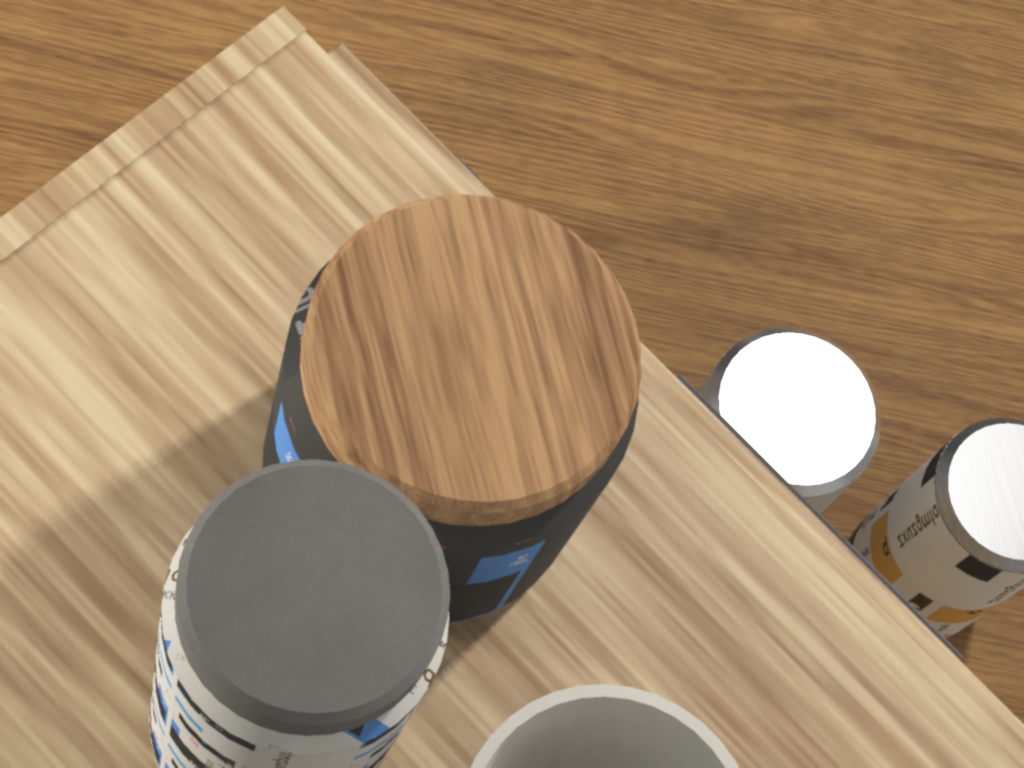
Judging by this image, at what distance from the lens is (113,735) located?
573mm

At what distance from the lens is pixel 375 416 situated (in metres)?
0.51

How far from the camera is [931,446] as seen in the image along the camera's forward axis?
1.02 meters

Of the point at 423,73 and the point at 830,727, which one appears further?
the point at 423,73

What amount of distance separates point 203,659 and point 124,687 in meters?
0.14

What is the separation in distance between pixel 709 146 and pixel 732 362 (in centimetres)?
19.3

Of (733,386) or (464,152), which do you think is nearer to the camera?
(733,386)

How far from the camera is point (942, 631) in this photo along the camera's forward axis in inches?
37.92

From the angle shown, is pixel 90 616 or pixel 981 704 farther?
pixel 981 704

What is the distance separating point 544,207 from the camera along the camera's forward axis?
102.8cm

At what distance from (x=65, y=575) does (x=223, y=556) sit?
0.483ft

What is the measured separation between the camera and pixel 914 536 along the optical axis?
906 millimetres

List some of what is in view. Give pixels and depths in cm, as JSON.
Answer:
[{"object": "can", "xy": [955, 527], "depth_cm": 87.4}]

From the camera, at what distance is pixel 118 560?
23.21 inches

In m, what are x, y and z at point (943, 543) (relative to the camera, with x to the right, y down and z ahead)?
(0.175, 0.065, 0.885)

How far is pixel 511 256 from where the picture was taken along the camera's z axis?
53.2 cm

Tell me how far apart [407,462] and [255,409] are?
114 mm

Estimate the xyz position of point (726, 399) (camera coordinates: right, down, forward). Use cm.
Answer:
(8.7, 0.6, 88.7)
